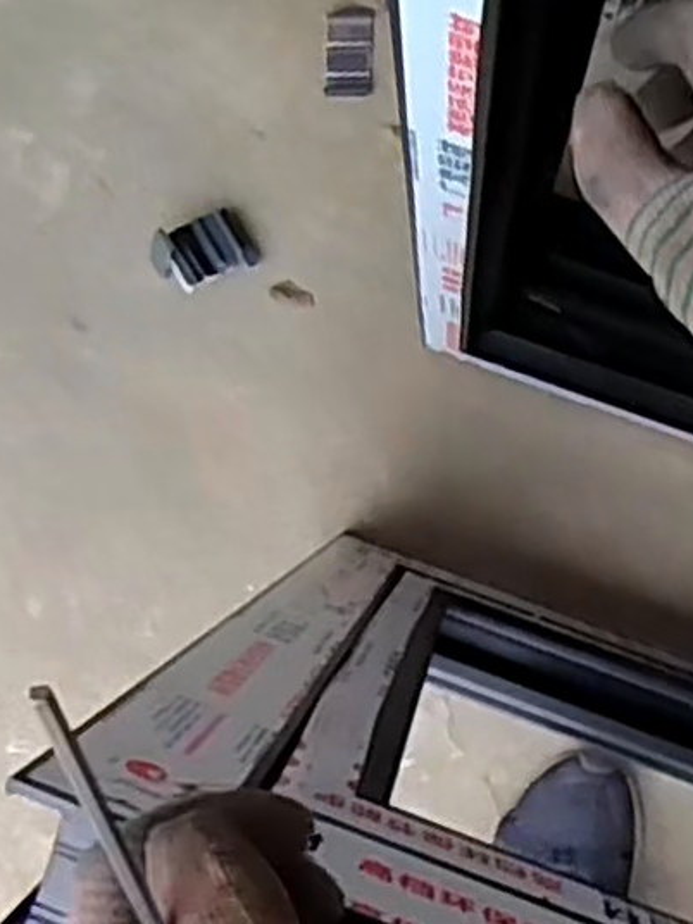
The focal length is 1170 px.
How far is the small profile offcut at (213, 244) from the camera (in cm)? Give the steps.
Edges: (156, 269), (249, 230)
Physical size ≈ 8.1 cm
Size in the image = √((249 − 156)² + (269 − 230)²) = 101 px
Distance from the camera = focal length × physical size / size in the image = 1170 × 8.1 / 101 = 93.8 cm
